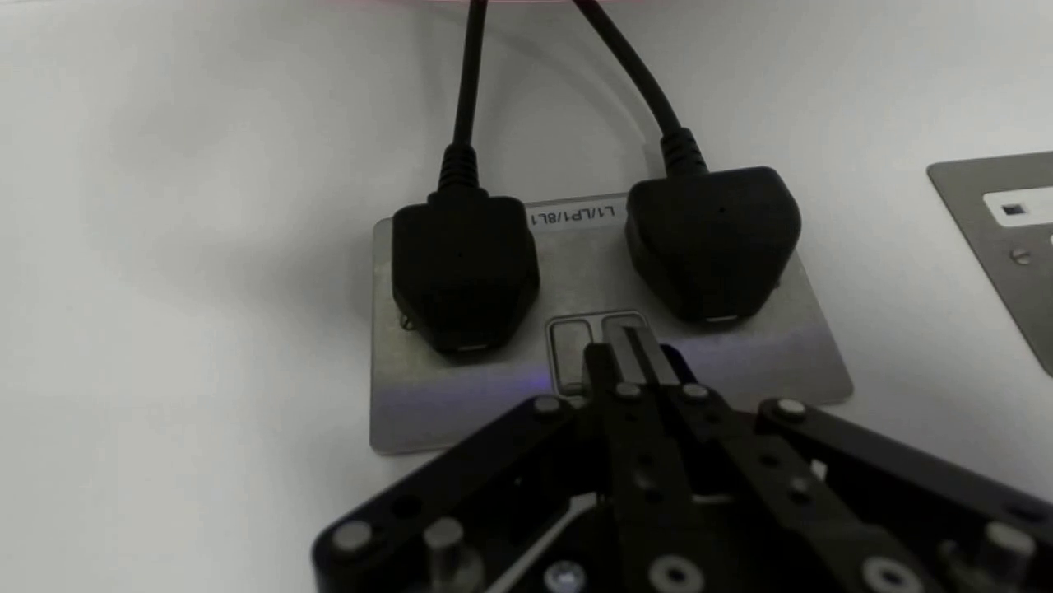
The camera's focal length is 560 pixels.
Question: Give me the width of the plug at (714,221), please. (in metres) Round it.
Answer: 0.05 metres

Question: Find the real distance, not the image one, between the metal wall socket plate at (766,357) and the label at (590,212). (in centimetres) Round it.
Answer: 8 centimetres

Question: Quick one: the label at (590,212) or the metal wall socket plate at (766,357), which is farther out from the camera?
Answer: the label

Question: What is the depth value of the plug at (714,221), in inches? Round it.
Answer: 7 inches

